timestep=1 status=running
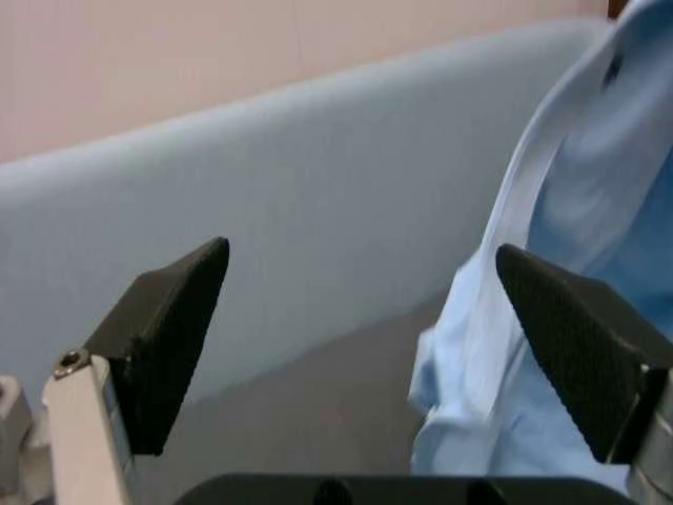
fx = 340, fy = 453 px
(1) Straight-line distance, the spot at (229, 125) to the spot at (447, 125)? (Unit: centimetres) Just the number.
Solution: 41.1
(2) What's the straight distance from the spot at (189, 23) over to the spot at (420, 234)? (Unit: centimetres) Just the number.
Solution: 52.3
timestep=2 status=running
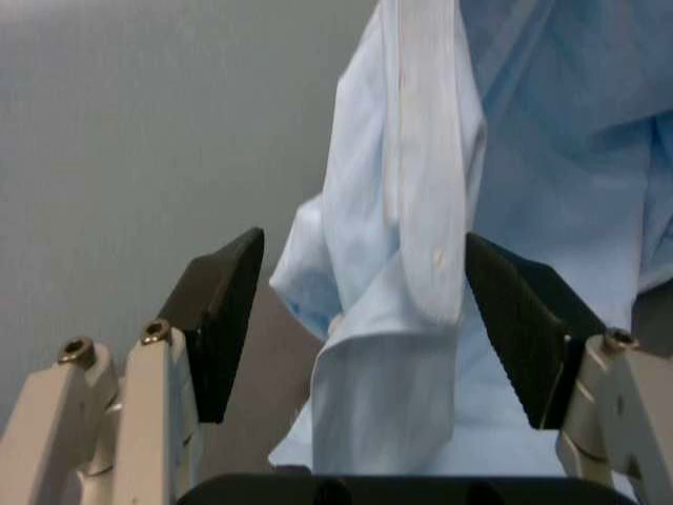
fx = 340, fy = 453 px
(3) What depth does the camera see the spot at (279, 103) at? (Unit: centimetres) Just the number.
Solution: 55.2
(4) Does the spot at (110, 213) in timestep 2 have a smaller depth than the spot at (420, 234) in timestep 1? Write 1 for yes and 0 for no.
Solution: 1
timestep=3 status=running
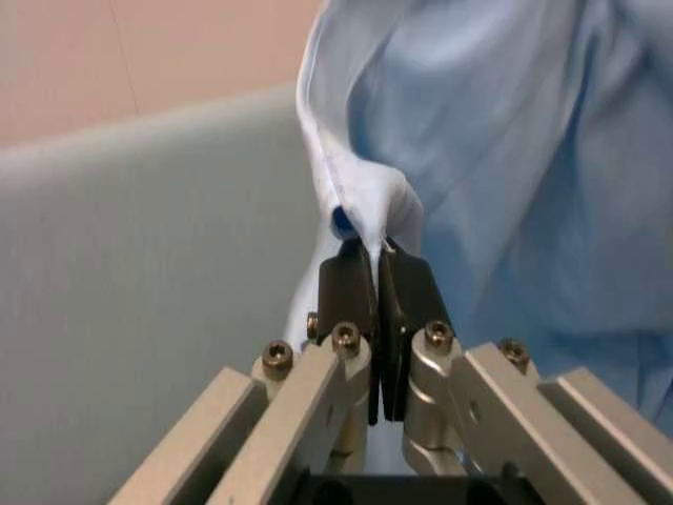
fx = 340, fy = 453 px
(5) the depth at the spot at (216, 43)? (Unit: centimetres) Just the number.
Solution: 58.2
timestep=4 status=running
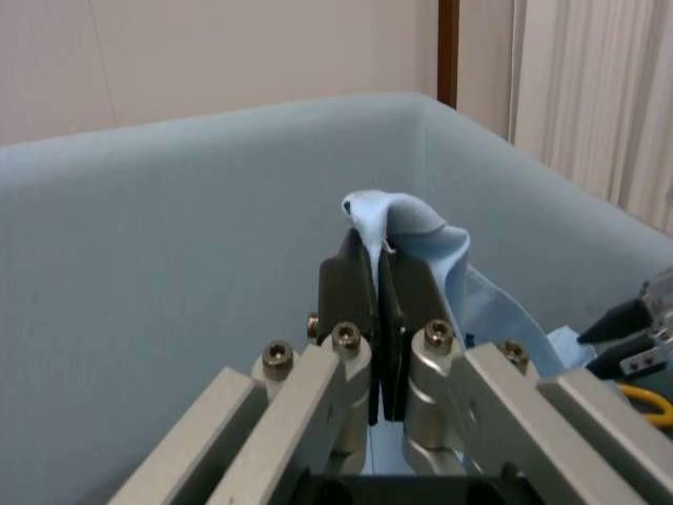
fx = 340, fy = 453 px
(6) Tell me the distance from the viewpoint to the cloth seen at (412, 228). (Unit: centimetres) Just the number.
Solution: 13.9
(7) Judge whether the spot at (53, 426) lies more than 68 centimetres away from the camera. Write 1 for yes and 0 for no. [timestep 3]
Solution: 0
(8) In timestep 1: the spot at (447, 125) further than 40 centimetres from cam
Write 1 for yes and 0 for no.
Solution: 1
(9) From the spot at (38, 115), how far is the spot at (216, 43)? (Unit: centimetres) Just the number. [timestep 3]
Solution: 26.9
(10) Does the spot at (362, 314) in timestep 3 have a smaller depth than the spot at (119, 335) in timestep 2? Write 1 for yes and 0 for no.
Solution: 1
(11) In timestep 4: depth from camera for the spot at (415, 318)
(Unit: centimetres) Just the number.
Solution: 10.0
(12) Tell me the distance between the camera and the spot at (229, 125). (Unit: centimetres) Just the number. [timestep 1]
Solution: 57.1
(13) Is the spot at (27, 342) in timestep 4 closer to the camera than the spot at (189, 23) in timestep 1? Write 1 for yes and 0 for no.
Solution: 1
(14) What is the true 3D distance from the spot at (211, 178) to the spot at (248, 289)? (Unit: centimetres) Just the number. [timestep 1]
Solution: 16.6
